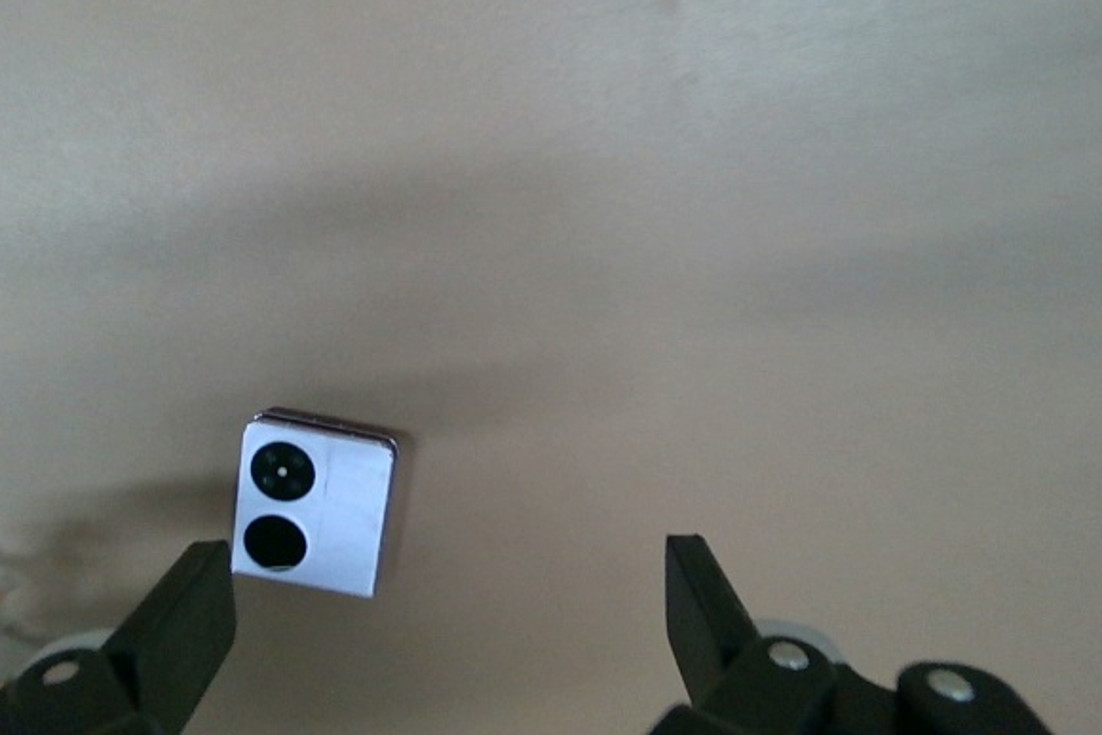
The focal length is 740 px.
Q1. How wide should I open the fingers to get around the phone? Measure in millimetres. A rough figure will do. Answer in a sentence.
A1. Side to side, the width of the phone is about 73mm.

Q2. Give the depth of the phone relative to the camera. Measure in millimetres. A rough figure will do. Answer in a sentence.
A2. The depth of the phone is 354mm.

